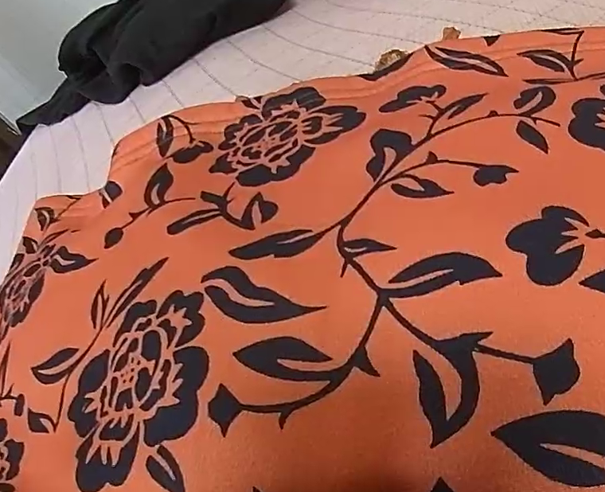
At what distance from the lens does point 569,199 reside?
12.3 centimetres

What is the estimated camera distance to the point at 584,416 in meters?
0.084

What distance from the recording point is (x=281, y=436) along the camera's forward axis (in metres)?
0.110

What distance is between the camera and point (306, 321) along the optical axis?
131 mm

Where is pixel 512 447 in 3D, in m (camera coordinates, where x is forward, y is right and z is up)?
(0.088, 0.043, -0.039)

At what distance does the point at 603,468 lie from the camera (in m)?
0.077

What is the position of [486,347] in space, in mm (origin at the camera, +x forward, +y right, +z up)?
(103, 41, -21)

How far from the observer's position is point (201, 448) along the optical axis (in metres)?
0.118

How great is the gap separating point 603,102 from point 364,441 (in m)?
0.153

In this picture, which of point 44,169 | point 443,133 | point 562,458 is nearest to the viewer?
point 562,458

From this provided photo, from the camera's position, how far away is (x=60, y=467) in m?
0.151

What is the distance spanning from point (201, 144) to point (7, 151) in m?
1.033

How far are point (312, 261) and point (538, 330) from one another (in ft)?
0.229

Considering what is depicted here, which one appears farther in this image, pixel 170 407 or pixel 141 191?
pixel 141 191

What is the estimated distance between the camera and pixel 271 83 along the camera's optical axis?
13.72 inches

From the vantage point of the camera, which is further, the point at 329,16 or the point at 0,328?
the point at 329,16

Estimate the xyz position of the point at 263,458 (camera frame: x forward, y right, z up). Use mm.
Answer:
(108, -9, -50)

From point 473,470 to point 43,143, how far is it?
673 mm

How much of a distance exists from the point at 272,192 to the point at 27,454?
0.479 feet

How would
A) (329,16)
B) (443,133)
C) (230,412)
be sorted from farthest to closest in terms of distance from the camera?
1. (329,16)
2. (443,133)
3. (230,412)

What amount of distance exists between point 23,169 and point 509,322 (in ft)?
2.176

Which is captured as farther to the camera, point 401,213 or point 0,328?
point 0,328

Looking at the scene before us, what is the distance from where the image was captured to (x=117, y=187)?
0.839 ft
